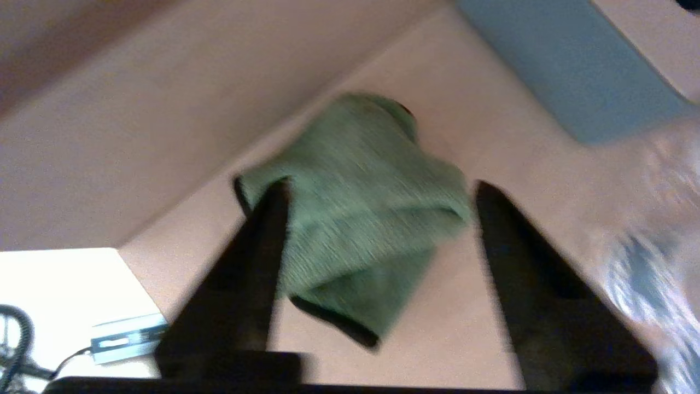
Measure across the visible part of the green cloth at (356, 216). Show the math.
True span: about 12.1 cm
Opposite edges: (292, 143), (416, 286)
Span in pixels = sqrt((416 - 292)^2 + (286 - 143)^2) = 189 px
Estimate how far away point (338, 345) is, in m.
0.25
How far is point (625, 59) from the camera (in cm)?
19.9
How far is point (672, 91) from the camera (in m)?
0.19
